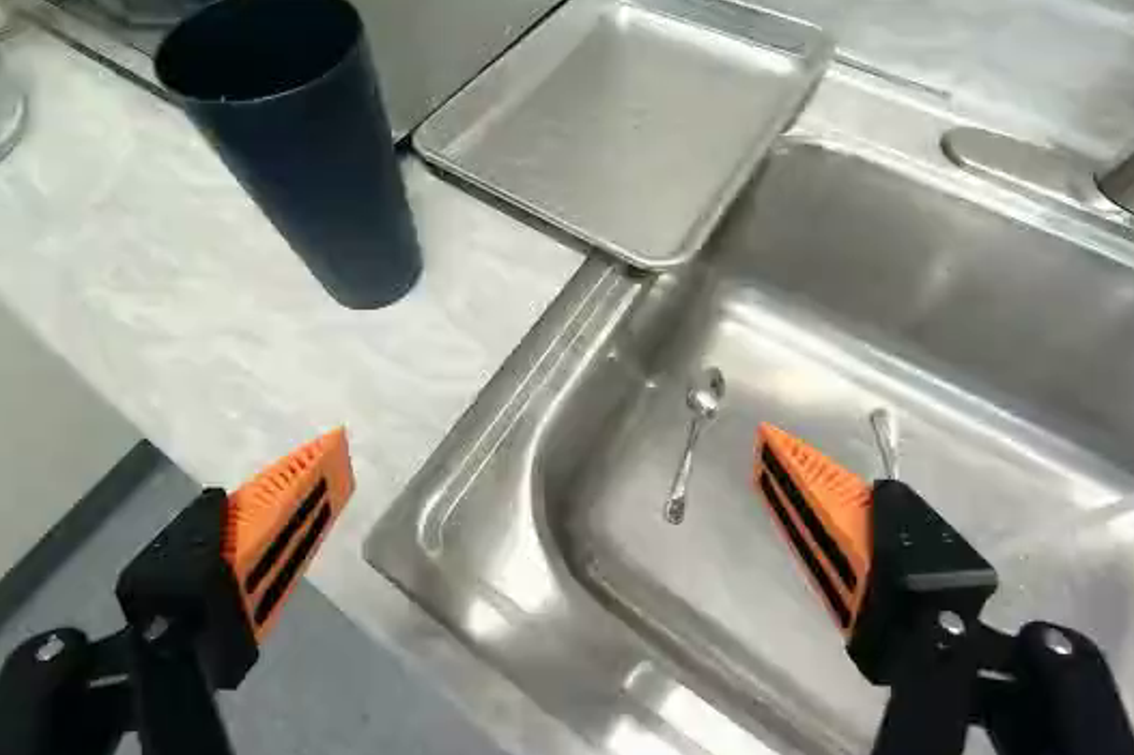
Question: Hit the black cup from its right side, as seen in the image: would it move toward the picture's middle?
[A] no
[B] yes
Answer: A

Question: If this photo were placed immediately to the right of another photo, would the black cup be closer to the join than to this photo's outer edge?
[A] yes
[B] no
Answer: A

